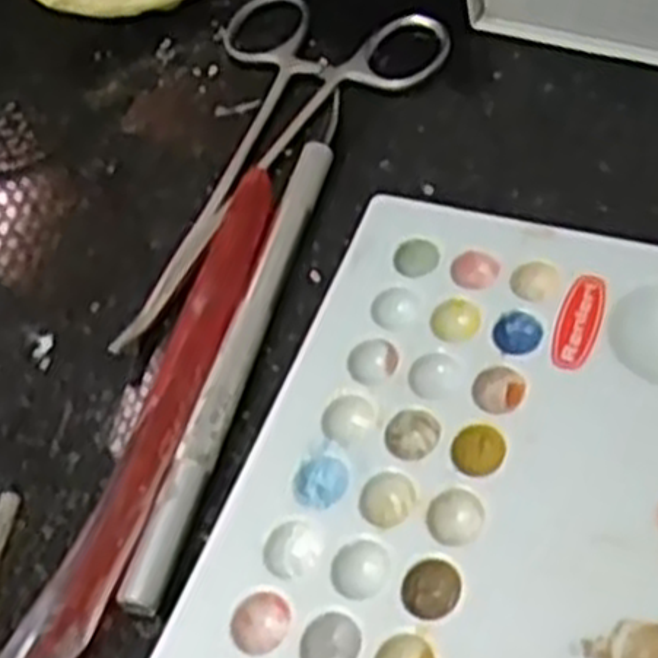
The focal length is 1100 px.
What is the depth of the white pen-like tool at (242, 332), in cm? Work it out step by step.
Edges: (339, 98), (132, 615)
Real size parallel to the image plane ≈ 12.3 cm
Size in pixels = sqrt((339 - 132)^2 + (615 - 98)^2) = 557 px
Distance from the camera = focal length * real size / size in pixels = 1100 * 12.3 / 557 = 24.3 cm
